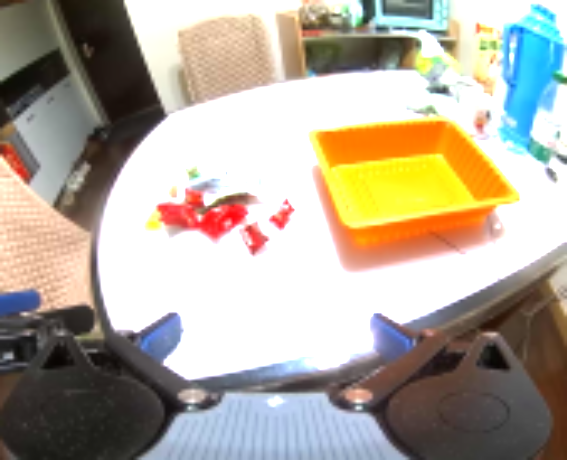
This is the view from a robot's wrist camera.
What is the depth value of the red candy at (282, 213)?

39 cm

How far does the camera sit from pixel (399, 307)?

30 cm

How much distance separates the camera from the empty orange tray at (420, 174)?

43 cm

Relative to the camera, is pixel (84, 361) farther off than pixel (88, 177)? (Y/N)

N

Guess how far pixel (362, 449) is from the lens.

4 cm

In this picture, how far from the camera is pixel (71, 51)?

192 cm

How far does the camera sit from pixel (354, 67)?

143 cm

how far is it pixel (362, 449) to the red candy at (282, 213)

35 cm

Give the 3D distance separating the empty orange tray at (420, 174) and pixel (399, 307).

24 cm

